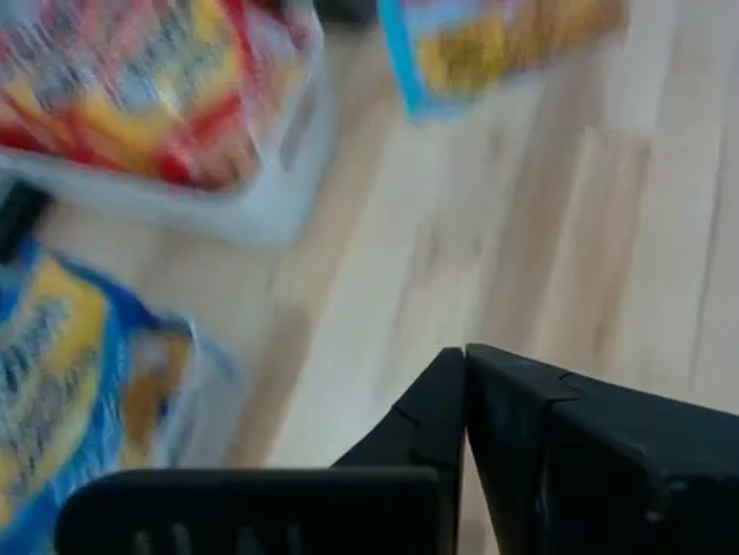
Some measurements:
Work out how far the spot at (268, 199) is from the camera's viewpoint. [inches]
11.9 in
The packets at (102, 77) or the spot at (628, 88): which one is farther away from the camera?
The spot at (628, 88)
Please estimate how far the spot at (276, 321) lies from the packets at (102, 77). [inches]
6.3 in
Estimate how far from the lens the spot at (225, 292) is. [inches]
13.3 in
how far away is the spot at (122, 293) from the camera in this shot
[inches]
10.4 in
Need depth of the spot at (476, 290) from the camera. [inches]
12.1 in
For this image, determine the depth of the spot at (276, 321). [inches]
12.8 in
